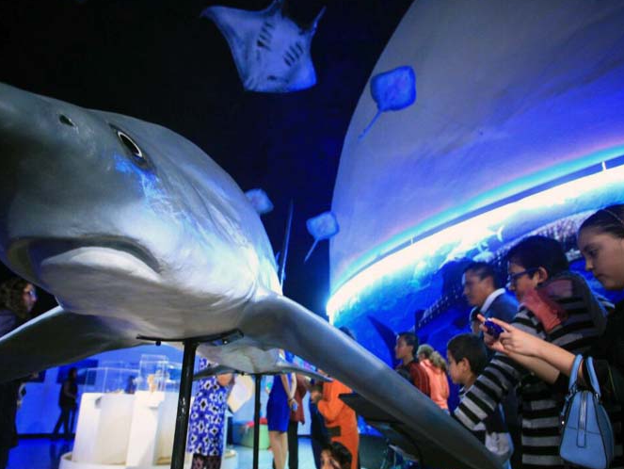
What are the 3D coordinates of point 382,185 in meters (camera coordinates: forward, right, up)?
(8.72, 1.82, 1.22)

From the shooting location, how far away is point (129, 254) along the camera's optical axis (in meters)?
0.63

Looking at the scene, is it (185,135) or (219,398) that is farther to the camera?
(185,135)

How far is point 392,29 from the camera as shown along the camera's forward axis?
5659 mm

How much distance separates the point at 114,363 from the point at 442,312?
9.84m

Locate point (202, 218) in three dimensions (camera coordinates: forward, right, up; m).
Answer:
(0.81, -0.28, 0.04)

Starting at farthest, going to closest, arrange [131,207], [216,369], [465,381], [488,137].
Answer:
[488,137]
[216,369]
[465,381]
[131,207]

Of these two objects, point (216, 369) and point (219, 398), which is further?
point (219, 398)

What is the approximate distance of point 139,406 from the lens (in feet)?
14.5

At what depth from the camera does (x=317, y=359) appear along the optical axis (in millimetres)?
1120

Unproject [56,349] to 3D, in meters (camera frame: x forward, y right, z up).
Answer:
(1.21, -1.02, -0.46)

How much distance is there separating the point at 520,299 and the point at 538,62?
216 inches

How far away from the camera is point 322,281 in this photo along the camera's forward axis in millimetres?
11720

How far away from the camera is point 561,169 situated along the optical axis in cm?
596

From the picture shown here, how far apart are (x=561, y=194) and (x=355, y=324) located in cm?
894

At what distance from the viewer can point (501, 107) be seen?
20.0 ft

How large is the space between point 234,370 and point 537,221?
687 centimetres

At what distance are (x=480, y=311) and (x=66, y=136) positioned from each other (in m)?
2.23

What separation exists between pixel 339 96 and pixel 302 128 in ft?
2.88

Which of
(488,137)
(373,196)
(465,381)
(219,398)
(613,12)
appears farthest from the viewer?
(373,196)

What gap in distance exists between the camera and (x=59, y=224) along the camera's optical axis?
54 centimetres

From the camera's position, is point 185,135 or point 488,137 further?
point 488,137

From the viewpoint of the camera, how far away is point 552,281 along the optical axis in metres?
1.37
